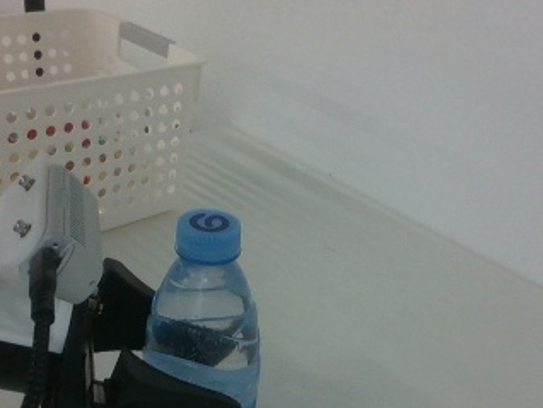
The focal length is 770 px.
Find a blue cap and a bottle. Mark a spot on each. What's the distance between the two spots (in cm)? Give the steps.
Blue cap: pixel (209, 229), depth ≈ 35.8 cm
Bottle: pixel (202, 349), depth ≈ 37.3 cm
Difference in the image plane ≈ 5.7 cm
Depth difference = 37.3 - 35.8 = 1.5 cm
Total distance = √(difference in the image plane² + depth difference²) = √(5.7² + 1.5²) = 5.9 cm
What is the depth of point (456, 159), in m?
0.73
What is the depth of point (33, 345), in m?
0.31
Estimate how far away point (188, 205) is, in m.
0.75
